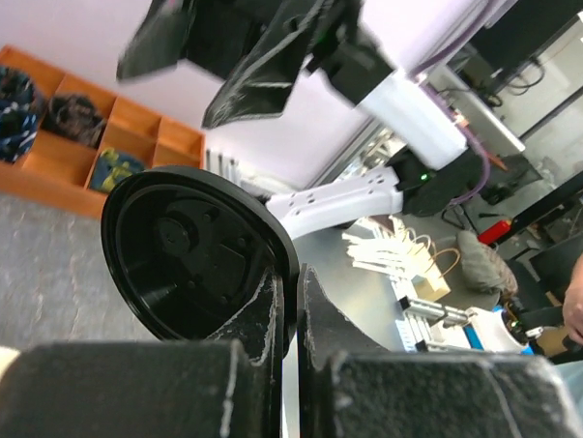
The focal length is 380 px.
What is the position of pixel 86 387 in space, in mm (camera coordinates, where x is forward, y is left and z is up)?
(31, 17, -14)

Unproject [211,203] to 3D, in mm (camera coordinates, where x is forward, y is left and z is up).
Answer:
(145, 31, 6)

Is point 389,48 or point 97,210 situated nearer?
point 97,210

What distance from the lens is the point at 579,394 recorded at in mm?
867

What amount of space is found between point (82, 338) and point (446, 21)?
0.809 metres

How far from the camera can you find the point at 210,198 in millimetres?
139

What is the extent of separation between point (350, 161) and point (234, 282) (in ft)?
2.530

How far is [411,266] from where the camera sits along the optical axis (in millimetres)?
1066

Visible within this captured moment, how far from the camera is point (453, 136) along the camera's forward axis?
0.474m

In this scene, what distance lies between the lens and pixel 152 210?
160 millimetres

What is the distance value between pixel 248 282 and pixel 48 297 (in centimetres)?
41.5

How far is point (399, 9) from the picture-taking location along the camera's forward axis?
2.285 ft

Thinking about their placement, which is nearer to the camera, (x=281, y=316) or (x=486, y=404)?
(x=486, y=404)

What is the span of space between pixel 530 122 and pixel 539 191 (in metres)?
0.736

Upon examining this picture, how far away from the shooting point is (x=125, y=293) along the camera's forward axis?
6.78 inches

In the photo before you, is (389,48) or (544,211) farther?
(544,211)

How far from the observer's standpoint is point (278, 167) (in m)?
0.911

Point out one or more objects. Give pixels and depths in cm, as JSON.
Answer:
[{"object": "lid", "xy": [189, 257], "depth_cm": 16.7}]
